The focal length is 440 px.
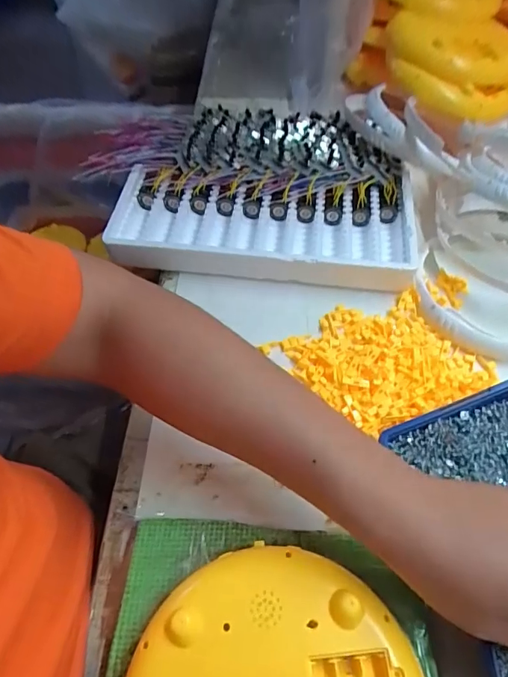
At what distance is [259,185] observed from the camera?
1.794 feet

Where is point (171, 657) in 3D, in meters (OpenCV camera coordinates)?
(-0.050, 0.195, 0.271)

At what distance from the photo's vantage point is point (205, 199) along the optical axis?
1.798 feet

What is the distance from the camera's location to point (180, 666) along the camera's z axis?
0.268 metres

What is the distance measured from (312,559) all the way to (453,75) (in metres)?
0.598

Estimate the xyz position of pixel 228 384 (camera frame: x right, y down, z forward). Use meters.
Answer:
(-0.016, 0.030, 0.286)

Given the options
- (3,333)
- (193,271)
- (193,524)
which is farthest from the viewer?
(193,271)

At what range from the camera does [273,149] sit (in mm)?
556

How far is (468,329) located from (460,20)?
46.5 centimetres

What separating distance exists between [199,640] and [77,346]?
202 millimetres

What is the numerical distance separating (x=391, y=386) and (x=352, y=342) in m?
0.064

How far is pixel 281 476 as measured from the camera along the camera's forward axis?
284 millimetres

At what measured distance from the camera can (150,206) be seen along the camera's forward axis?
0.553m

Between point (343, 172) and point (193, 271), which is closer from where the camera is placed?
point (193, 271)

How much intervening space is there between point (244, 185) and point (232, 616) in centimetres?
45.6

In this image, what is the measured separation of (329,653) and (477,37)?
2.234ft

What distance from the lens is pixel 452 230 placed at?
53.2 centimetres

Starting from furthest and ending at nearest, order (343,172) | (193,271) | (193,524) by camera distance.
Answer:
(343,172) > (193,271) > (193,524)

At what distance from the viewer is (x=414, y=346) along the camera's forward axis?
17.36 inches

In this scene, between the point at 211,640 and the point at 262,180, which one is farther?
the point at 262,180

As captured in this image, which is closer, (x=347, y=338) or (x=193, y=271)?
(x=347, y=338)

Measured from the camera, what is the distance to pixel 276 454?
27.8 centimetres

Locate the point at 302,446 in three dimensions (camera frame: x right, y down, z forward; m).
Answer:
(0.029, 0.065, 0.268)
